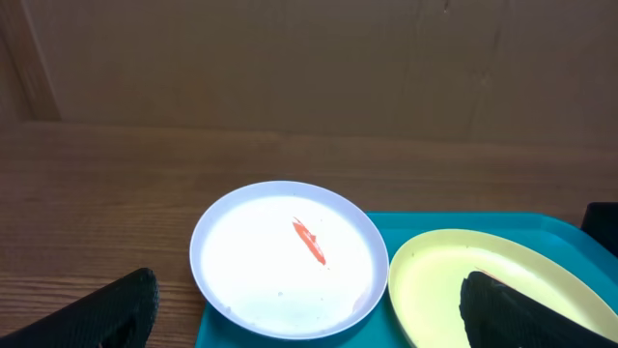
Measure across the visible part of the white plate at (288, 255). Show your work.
Actual span ≈ 17.6 cm
Opposite edges: (190, 260), (387, 260)
Span in the image = 387 - 190 = 197 px
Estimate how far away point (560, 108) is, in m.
0.59
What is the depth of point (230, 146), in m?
0.54
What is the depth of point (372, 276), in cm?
29.1
